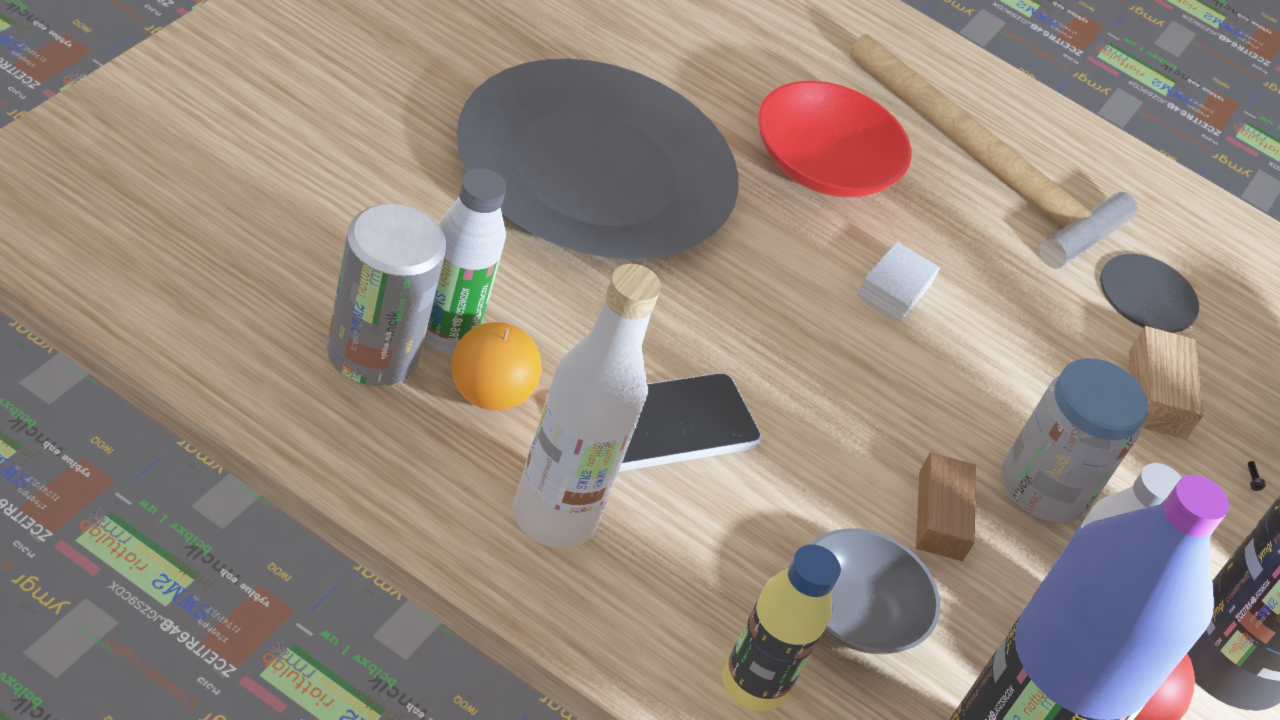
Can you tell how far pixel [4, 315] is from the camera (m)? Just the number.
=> 2.43
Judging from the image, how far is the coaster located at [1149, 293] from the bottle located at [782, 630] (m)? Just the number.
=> 0.59
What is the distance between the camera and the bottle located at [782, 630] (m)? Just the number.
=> 1.20
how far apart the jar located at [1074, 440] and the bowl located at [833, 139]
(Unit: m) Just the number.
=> 0.41
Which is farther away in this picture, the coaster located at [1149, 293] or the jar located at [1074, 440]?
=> coaster
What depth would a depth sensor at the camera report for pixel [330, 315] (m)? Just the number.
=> 1.40
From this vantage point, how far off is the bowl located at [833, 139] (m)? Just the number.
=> 1.66
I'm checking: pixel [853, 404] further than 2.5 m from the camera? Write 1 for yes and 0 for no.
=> 0
